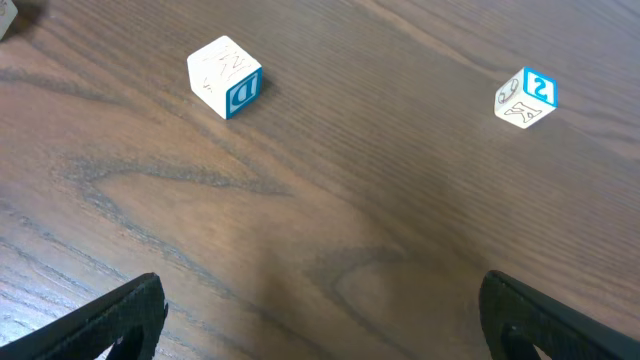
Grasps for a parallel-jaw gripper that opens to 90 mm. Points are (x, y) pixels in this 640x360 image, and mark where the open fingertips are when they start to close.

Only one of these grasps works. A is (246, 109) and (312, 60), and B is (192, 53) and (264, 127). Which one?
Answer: B

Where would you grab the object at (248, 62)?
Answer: [[170, 84], [276, 90]]

